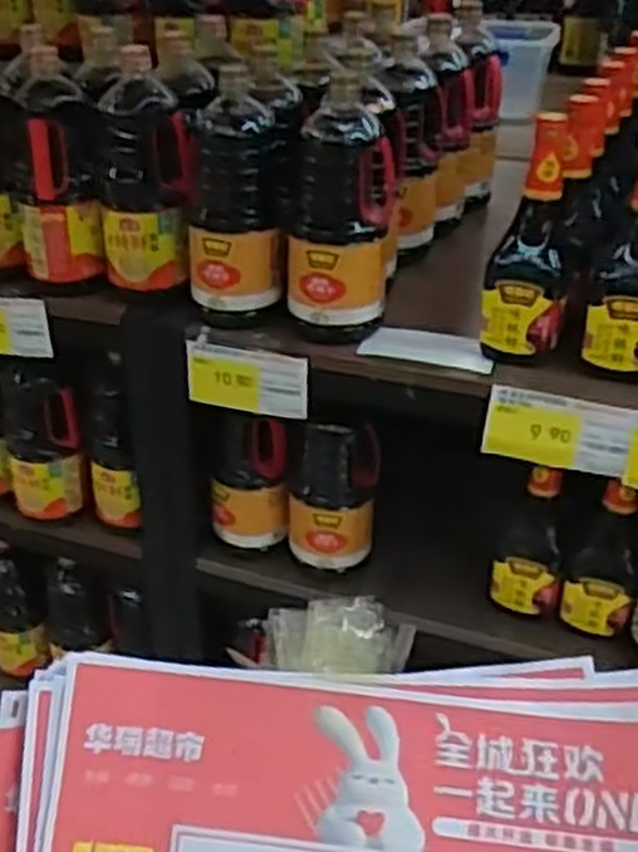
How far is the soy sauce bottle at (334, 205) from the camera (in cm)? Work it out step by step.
Edge pixels: (348, 70), (323, 340)
Real size ≈ 29.9 cm
Apparent size = √((348 − 323)² + (340 − 70)²) = 271 px
Focal length ≈ 970 px
Depth = focal length × real size / apparent size = 970 × 29.9 / 271 = 107.0 cm
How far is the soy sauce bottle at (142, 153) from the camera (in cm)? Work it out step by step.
Edge pixels: (139, 44), (147, 293)
Real size ≈ 29.5 cm
Apparent size = √((147 − 139)² + (293 − 44)²) = 249 px
Depth = focal length × real size / apparent size = 970 × 29.5 / 249 = 114.9 cm
